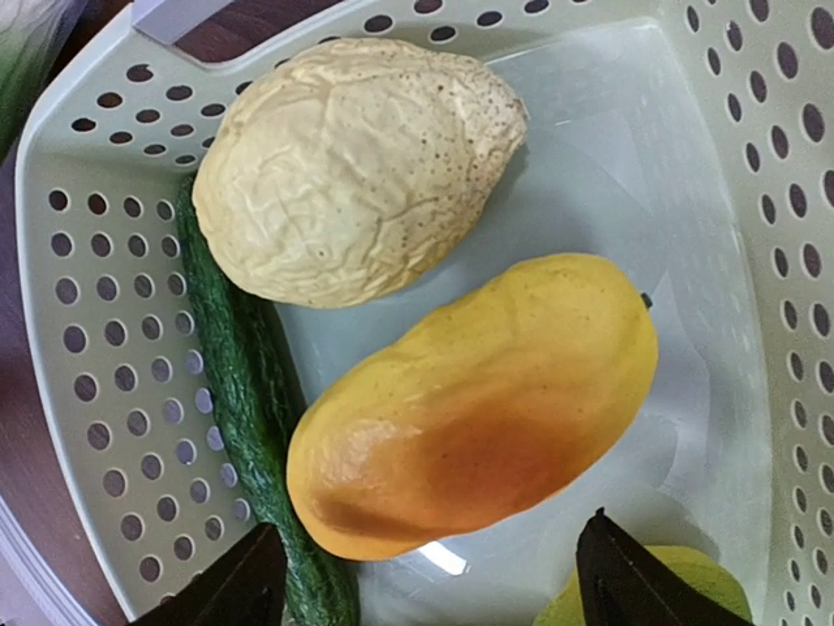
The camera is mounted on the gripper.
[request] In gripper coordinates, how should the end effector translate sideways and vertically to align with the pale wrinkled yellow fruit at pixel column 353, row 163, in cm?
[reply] left 1.5 cm and up 8.0 cm
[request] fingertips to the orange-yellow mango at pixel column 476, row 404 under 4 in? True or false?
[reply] true
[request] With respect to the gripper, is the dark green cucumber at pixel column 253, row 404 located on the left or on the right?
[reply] left
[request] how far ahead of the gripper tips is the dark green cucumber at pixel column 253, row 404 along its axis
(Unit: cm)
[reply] about 4.8 cm
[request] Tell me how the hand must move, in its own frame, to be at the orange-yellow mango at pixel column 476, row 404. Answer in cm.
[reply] right 0.9 cm, up 3.6 cm and forward 0.8 cm
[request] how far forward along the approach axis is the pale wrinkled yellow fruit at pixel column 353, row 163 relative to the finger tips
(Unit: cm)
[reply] about 2.1 cm
